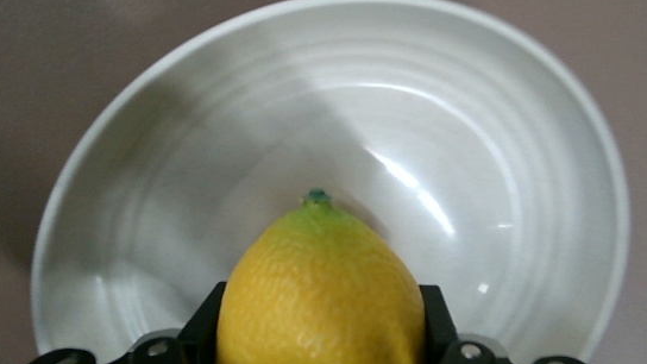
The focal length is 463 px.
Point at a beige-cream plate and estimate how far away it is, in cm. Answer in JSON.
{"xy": [331, 32], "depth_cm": 13.1}
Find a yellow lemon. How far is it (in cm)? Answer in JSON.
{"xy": [319, 319], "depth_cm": 10.7}
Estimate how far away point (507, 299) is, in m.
0.181
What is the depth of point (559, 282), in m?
0.176
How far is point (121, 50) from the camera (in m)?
0.139
